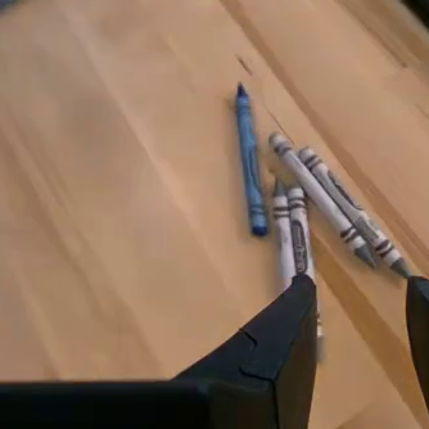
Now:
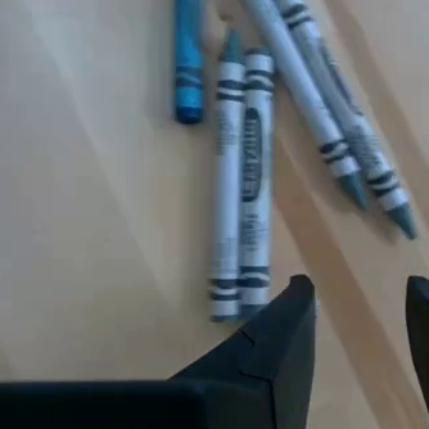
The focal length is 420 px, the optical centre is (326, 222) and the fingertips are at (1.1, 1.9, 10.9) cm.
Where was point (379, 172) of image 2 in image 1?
[379, 242]
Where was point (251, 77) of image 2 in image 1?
[292, 202]
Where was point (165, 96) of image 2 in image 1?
[245, 223]
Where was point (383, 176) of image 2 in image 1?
[382, 244]
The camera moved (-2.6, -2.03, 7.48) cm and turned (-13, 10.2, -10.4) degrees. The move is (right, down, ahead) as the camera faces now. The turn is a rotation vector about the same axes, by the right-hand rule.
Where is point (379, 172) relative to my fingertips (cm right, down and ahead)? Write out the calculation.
Same point in image 1: (379, 242)
Lens distortion: small
Corrected for the turn = (379, 242) rotated by (13, -10.2, 10.4) degrees = (308, 149)
Parallax in x = 308 - 379 = -71 px
Pixels from centre = 308 - 326 = -18 px
Depth = (focal length * move right - pixels from centre * move ahead) / parallax = (420 * (-2.6) - (-18) * 7.48) / (-71) = (-1092 - (-134.64)) / (-71) = -957.36 / (-71) = 13.5 cm
Right of the camera = (x - centre x) * depth / focal length = (379 - 326) * 13.5 / 420 = 1.7 cm
Down from the camera = (y - centre y) * depth / focal length = (172 - 222) * 13.5 / 420 = -1.6 cm
From the fingertips = (right, down, depth) - fingertips = (1.7, -1.6, 13.5) - (1.1, 1.9, 10.9) = (0.6, -3.5, 2.6) cm
Is that point where the fingertips would close? no
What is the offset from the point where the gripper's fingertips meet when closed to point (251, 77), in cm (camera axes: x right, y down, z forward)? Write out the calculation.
Same point in image 1: (292, 202)
Lens distortion: small
Corrected for the turn = (292, 202) rotated by (13, -10.2, 10.4) degrees = (226, 88)
Parallax in x = 226 - 251 = -25 px
Pixels from centre = 226 - 326 = -100 px
Depth = (focal length * move right - pixels from centre * move ahead) / parallax = (420 * (-2.6) - (-100) * 7.48) / (-25) = (-1092 - (-748)) / (-25) = -344 / (-25) = 13.8 cm
Right of the camera = (x - centre x) * depth / focal length = (251 - 326) * 13.8 / 420 = -2.5 cm
Down from the camera = (y - centre y) * depth / focal length = (77 - 222) * 13.8 / 420 = -4.8 cm
From the fingertips = (right, down, depth) - fingertips = (-2.5, -4.8, 13.8) - (1.1, 1.9, 10.9) = (-3.6, -6.7, 2.9) cm
Is that point where the fingertips would close? no
